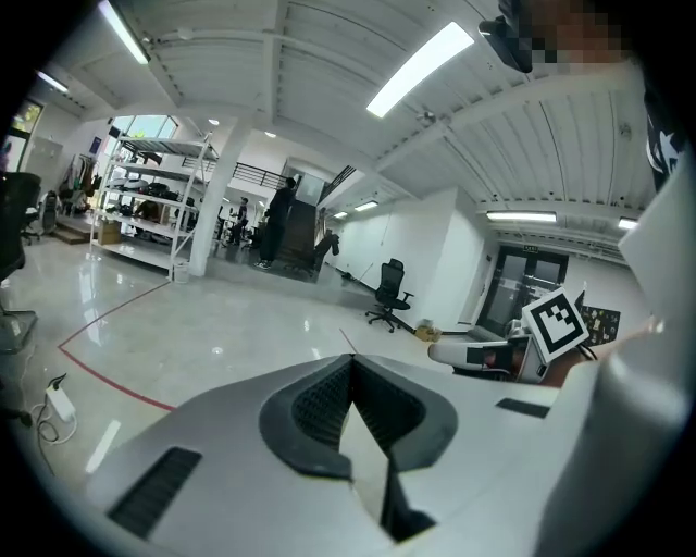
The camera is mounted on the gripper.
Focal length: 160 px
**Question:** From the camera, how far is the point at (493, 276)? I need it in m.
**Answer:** I'd estimate 3.566 metres.

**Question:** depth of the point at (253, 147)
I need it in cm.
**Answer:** It's roughly 581.8 centimetres from the lens.

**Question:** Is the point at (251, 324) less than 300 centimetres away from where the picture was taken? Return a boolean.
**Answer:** true

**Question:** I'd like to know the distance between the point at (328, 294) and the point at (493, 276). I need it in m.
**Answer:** Around 4.305 metres.

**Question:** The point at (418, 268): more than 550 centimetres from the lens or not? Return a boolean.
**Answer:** false

